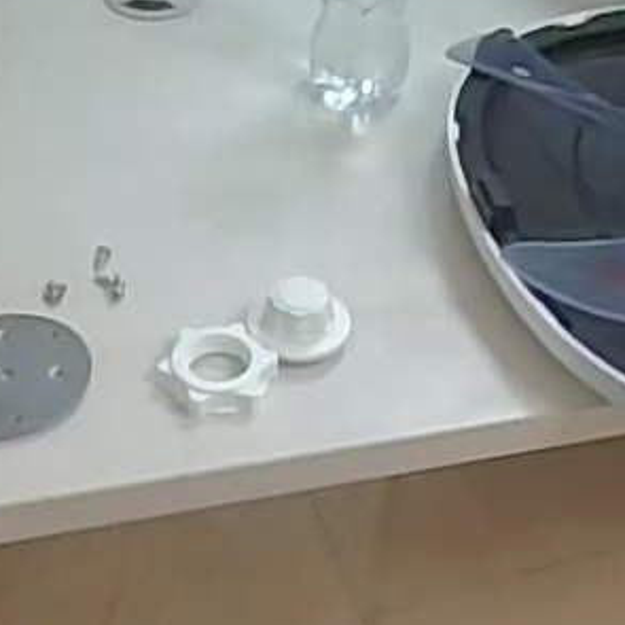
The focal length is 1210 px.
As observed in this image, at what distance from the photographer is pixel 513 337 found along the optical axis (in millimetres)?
622

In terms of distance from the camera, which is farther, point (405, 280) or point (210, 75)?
point (210, 75)

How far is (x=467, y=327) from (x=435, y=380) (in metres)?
0.045

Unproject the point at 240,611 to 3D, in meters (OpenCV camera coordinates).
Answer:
(-0.085, 0.351, 1.411)

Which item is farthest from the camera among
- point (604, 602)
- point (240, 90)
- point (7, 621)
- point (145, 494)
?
point (604, 602)

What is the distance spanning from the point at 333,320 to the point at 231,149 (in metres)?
0.186

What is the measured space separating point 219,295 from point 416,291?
106mm

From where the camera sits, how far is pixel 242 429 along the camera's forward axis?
0.573 metres

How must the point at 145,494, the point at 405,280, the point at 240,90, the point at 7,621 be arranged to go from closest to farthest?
1. the point at 145,494
2. the point at 405,280
3. the point at 240,90
4. the point at 7,621

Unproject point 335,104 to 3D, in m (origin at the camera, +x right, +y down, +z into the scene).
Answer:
(0.015, -0.132, 0.785)

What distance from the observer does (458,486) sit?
1.519 metres

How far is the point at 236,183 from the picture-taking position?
721mm

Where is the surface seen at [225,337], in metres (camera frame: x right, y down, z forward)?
(-0.043, 0.013, 0.601)

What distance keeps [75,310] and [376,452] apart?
17.2 centimetres

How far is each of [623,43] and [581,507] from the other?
84.1 cm

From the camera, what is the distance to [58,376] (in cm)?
59.1

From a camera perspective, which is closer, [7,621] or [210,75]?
[210,75]

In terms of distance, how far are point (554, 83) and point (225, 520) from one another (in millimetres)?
876

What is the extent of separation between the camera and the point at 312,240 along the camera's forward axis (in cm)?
68.5

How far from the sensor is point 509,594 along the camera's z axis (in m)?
1.361

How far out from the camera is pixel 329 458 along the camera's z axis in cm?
57.5

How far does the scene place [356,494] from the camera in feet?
4.994

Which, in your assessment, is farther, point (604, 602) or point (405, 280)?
point (604, 602)
